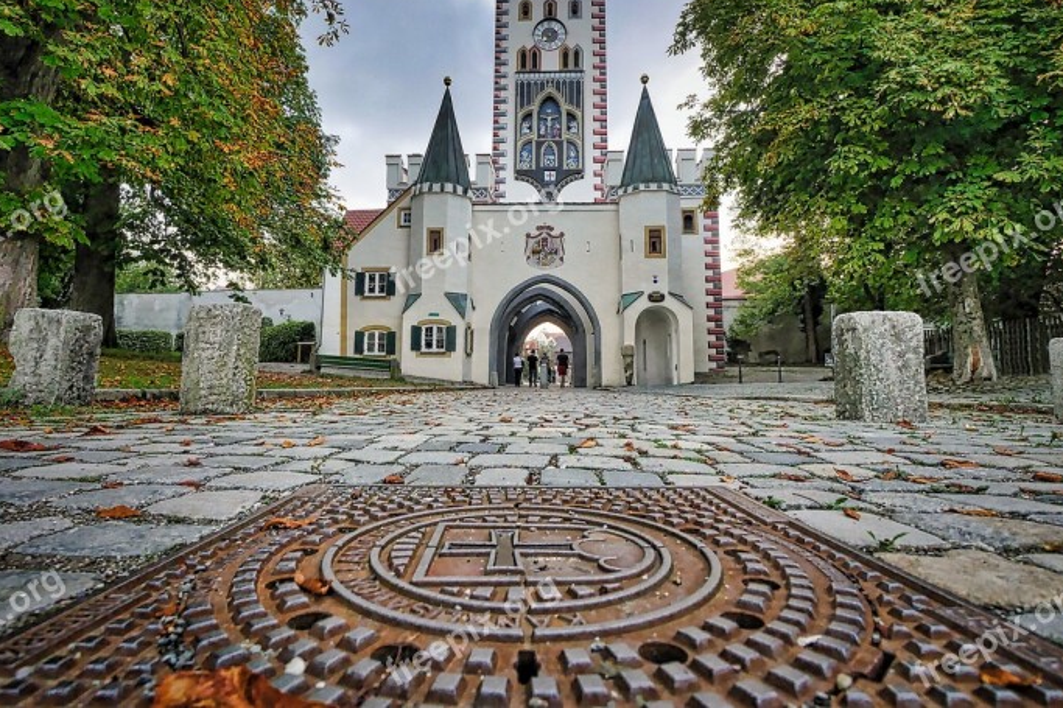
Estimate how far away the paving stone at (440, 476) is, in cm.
293.9
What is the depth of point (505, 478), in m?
2.910
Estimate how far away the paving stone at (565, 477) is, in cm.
293.4
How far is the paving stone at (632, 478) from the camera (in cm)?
289.1
